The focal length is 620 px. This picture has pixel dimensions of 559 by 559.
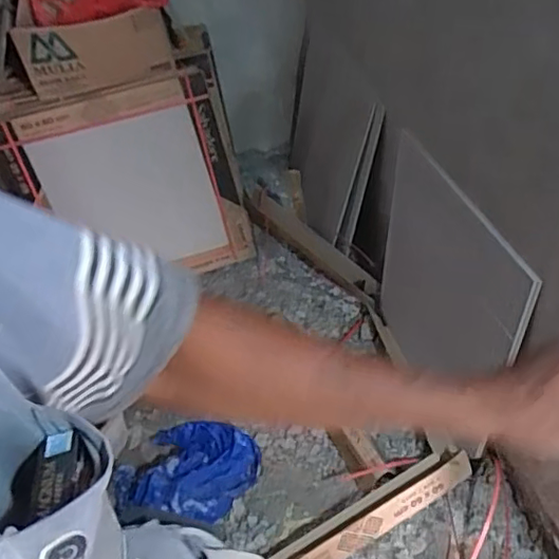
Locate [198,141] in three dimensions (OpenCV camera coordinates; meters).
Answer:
(-0.235, -0.405, 1.853)

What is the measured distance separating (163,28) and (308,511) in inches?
52.03

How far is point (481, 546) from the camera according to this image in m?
1.265

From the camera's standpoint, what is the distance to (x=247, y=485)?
4.767 ft

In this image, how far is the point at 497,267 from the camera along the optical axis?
1.513 metres

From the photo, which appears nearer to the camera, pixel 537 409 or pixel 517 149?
pixel 537 409

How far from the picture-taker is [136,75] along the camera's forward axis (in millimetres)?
1725

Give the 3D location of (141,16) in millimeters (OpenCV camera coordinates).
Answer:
(-351, -673, 1646)

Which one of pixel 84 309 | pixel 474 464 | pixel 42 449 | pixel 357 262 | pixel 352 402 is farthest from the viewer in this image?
pixel 357 262

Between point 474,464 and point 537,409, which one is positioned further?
point 474,464

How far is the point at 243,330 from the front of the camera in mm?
429

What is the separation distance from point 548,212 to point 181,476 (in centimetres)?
99.1

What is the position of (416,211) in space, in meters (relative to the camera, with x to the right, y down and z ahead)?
(0.354, -0.173, 1.564)

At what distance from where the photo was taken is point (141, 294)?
37.8cm

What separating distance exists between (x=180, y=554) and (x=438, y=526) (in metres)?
0.928

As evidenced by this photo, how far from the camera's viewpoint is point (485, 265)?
1.526 metres

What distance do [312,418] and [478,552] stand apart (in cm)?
103.0

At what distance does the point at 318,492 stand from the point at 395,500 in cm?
23.6

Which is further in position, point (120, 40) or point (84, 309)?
point (120, 40)

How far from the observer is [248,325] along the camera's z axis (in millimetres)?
435

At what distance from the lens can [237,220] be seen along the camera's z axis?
1.982m

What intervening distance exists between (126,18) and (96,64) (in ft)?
0.472

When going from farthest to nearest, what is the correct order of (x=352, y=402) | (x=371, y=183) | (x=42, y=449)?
1. (x=371, y=183)
2. (x=352, y=402)
3. (x=42, y=449)
